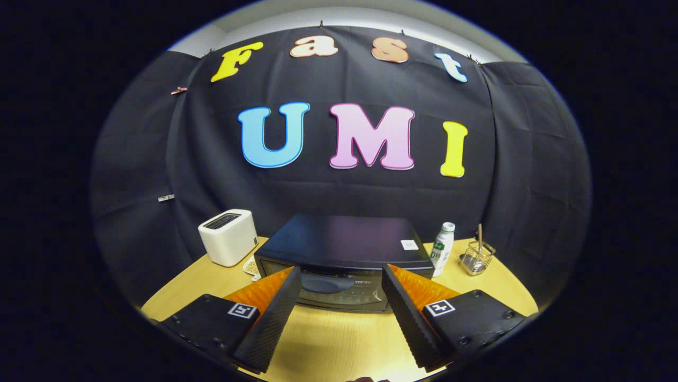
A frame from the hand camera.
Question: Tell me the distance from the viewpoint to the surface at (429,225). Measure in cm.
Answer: 83.9cm

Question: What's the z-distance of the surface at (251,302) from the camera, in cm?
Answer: 7.7cm

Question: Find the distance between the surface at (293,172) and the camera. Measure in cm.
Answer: 73.3cm

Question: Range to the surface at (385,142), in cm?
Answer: 72.5cm

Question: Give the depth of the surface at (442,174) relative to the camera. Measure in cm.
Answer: 77.2cm

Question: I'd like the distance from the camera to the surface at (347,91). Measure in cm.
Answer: 65.3cm

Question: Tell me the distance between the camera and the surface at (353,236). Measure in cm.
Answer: 35.3cm

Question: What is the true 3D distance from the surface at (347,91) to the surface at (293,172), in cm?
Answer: 49.8cm

